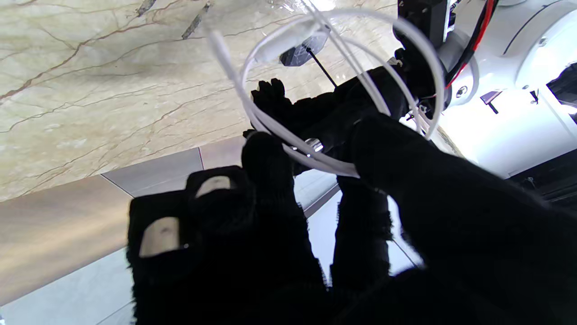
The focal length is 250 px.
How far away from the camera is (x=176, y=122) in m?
0.419

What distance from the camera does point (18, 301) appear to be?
323mm

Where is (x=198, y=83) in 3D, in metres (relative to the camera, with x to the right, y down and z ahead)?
(-0.132, -0.116, 0.359)

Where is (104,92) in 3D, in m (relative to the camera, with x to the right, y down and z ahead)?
(-0.206, -0.079, 0.274)

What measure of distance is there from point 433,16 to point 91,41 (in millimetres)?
288

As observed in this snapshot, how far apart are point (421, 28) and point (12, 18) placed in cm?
30.6

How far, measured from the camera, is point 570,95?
3.413m

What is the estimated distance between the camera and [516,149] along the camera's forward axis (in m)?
3.382

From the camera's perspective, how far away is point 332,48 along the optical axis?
51.8cm

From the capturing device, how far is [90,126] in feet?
1.008

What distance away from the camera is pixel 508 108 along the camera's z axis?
3.044 m

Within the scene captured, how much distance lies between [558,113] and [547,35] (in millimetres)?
4403

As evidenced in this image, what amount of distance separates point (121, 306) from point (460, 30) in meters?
0.569

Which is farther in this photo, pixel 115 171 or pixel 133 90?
pixel 115 171

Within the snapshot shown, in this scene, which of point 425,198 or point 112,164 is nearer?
point 425,198

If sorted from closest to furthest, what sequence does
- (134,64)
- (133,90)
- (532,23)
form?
1. (532,23)
2. (134,64)
3. (133,90)

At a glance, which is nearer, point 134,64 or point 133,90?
point 134,64

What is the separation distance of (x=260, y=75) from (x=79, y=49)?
272mm

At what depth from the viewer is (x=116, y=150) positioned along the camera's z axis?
387 millimetres

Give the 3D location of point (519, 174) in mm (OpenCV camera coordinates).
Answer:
(3454, 178, 3629)

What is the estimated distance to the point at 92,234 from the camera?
409 millimetres

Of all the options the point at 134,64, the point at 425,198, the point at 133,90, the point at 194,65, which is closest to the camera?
the point at 425,198

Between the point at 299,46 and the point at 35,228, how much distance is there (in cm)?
49.8
